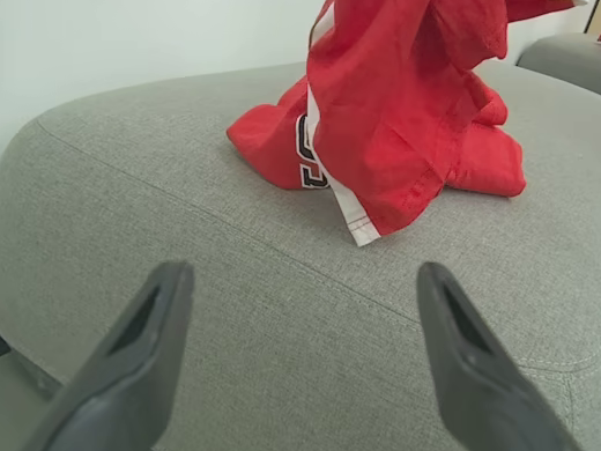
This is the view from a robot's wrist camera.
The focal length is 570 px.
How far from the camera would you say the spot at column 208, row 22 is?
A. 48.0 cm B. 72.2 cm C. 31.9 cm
B.
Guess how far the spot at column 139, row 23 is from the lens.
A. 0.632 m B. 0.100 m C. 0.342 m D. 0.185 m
A.
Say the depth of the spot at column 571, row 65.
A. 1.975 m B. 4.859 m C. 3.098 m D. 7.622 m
A.
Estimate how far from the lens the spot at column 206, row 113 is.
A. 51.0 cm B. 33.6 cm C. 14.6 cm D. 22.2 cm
A.
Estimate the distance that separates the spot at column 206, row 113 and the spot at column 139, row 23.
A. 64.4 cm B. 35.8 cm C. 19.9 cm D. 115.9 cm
C.
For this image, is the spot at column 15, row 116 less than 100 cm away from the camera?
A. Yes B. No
A.
